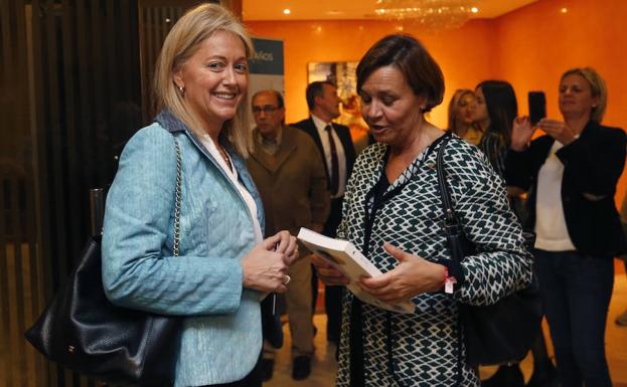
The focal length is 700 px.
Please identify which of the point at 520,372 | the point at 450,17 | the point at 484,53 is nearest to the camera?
the point at 520,372

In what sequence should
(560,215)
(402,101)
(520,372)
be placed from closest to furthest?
(402,101) < (560,215) < (520,372)

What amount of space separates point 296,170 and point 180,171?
3.32 meters

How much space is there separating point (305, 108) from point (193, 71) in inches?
360

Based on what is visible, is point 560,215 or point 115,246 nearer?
point 115,246

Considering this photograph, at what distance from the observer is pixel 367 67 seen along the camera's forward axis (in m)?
1.94

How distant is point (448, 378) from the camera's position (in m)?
1.84

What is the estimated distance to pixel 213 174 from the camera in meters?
1.60

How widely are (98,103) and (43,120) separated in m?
0.21

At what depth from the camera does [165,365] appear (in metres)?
1.48

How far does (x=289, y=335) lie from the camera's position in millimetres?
5719

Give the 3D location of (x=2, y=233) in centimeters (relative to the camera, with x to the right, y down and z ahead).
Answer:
(-114, 15, 256)

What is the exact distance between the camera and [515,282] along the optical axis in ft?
6.05

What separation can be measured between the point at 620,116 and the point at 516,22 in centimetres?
308

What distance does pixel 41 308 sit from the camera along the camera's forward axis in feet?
8.71

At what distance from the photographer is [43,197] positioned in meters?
2.62

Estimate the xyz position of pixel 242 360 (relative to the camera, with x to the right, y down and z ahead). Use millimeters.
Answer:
(-164, 384, 1606)

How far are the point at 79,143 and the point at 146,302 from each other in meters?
1.39

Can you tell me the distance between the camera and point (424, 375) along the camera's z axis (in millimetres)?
1838

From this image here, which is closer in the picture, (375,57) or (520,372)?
(375,57)

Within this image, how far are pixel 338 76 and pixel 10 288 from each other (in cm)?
848

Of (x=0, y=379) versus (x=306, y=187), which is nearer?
(x=0, y=379)

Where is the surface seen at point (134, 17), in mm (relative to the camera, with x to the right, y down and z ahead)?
(-709, -697, 2770)
